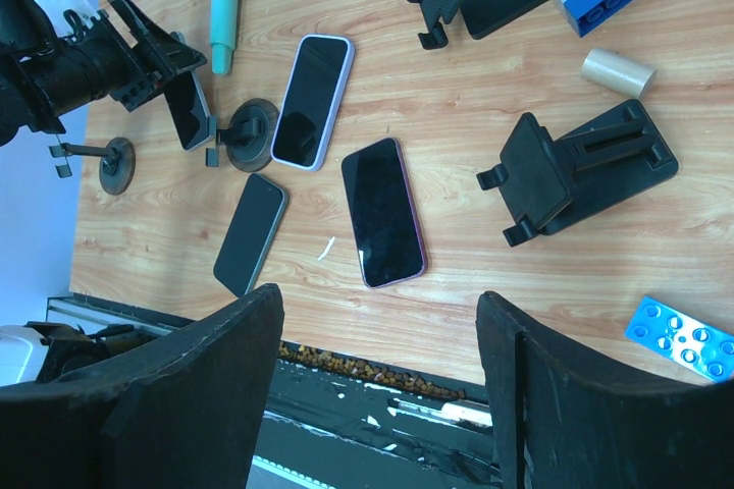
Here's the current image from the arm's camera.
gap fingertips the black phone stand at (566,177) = 18 centimeters.
